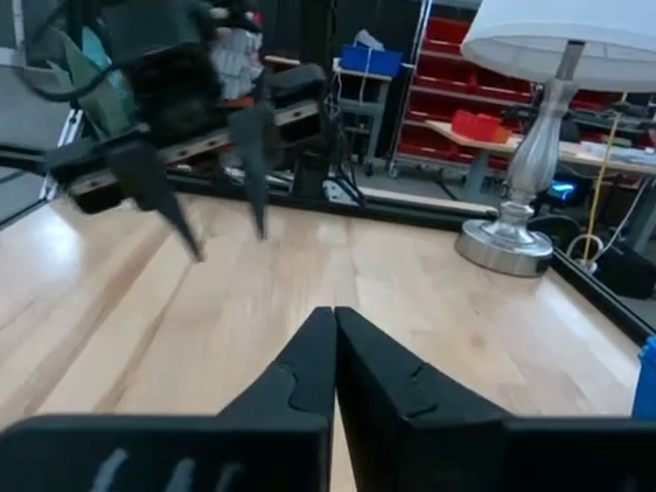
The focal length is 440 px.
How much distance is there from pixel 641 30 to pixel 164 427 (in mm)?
554

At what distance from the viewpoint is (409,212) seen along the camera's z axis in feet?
2.416

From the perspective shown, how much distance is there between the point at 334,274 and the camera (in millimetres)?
524

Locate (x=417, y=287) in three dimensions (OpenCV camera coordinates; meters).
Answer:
(0.103, 0.049, 0.532)

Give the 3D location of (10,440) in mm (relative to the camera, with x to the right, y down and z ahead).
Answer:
(-25, 16, 33)

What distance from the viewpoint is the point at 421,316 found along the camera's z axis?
0.470 metres

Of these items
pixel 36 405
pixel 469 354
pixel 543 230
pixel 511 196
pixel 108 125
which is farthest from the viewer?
pixel 543 230

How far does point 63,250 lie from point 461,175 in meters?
4.525

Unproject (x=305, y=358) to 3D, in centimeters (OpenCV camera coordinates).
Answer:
(-0.4, 1.9, 7.5)

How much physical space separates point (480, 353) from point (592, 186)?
344.6 cm

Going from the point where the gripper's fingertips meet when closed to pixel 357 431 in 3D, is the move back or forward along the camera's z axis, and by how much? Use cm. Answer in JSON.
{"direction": "back", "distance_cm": 2.7}

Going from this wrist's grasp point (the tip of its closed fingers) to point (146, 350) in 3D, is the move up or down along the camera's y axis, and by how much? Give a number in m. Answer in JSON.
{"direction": "down", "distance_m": 0.065}

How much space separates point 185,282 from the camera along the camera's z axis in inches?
17.64

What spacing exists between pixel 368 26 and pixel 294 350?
422.0cm

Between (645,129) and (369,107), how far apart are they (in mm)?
2020

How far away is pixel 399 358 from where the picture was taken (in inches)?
3.04

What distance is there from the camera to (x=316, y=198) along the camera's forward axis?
72.1cm

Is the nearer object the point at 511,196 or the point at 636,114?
the point at 511,196

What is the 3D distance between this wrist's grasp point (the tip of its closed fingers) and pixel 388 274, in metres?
0.446

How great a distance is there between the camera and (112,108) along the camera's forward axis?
520 millimetres

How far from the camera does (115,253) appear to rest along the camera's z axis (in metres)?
0.476

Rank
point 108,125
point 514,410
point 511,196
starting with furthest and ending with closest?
point 511,196 > point 108,125 > point 514,410

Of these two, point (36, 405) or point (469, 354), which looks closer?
point (36, 405)

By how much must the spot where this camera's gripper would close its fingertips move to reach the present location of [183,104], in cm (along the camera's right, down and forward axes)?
(-9.0, -10.7, 15.8)

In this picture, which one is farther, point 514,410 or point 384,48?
point 384,48

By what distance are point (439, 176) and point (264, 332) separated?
446.3 cm

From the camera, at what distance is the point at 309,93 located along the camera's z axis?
28.9 centimetres
